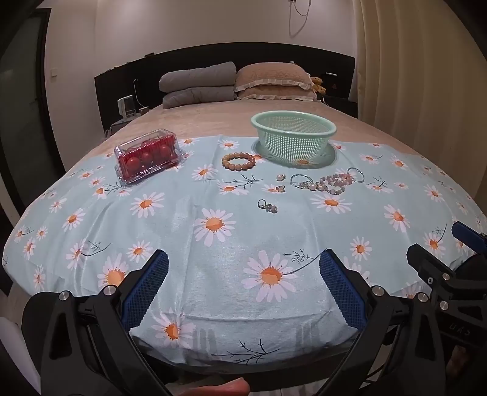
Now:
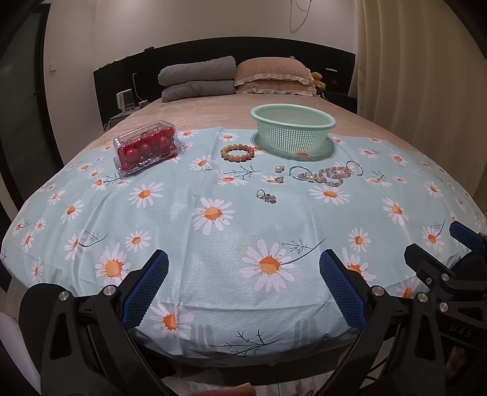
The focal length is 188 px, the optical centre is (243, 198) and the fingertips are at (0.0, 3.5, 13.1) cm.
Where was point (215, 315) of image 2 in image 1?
[217, 325]
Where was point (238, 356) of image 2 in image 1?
[240, 365]
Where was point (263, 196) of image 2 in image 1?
[265, 205]
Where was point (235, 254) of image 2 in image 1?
[236, 265]
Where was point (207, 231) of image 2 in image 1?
[208, 242]
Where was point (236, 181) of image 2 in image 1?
[238, 190]
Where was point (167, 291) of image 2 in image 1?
[170, 301]
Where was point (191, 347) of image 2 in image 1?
[193, 355]
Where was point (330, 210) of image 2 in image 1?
[331, 219]
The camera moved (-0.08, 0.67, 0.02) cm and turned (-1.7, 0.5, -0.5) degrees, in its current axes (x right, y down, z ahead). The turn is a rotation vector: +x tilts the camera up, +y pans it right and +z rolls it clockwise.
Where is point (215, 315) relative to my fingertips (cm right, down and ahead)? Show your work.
Same point in image 1: (217, 325)
Lens distortion: too large to triangulate
Depth by eye ≈ 16.3 cm
Right of the camera ≈ -2.8 cm
Down from the camera ≈ 11.9 cm
Offset = (right, down, depth) − fingertips = (-2.8, 11.9, 16.3) − (0.0, 3.5, 13.1) = (-2.8, 8.4, 3.2) cm
Between the fingers? no
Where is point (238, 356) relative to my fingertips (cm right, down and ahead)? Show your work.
Same point in image 1: (240, 365)
Lens distortion: too large to triangulate
Depth by eye ≈ 15.5 cm
Right of the camera ≈ -0.5 cm
Down from the camera ≈ 17.9 cm
Offset = (right, down, depth) − fingertips = (-0.5, 17.9, 15.5) − (0.0, 3.5, 13.1) = (-0.5, 14.4, 2.4) cm
Between the fingers? no
